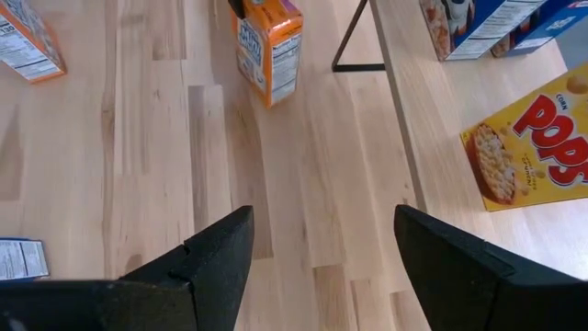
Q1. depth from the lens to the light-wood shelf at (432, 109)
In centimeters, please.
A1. About 26.7 cm

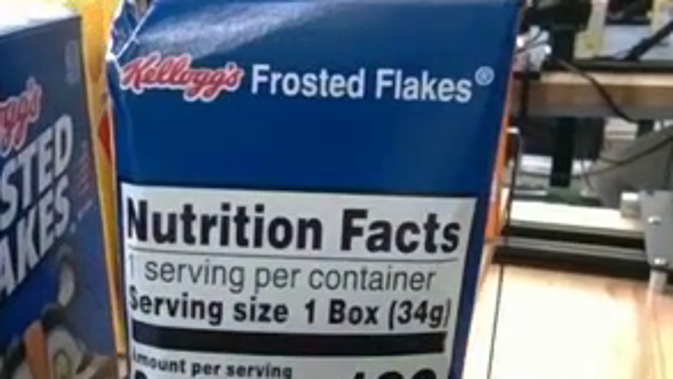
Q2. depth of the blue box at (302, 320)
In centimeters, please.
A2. About 7.3 cm

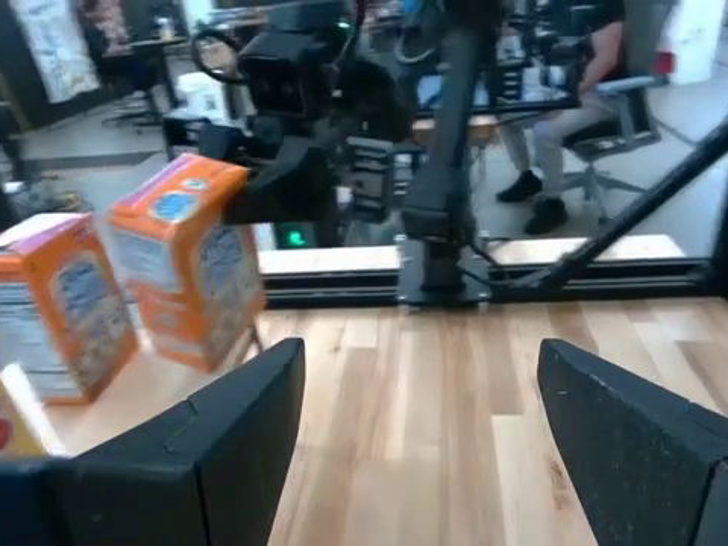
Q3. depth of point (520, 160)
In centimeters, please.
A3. About 273.5 cm

